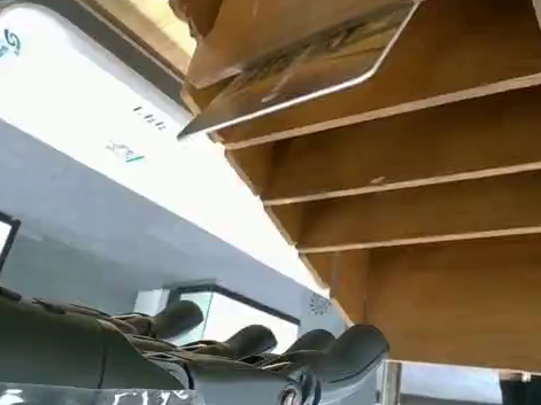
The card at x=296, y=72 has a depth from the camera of 12.3 centimetres.
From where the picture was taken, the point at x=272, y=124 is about 17.0 centimetres away.
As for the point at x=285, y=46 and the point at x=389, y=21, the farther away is the point at x=285, y=46.
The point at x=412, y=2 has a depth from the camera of 12.2 centimetres.
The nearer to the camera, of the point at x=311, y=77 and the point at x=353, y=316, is the point at x=311, y=77.
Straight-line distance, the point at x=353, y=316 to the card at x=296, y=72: 13.5 centimetres.
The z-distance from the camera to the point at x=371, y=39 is 11.3 centimetres.
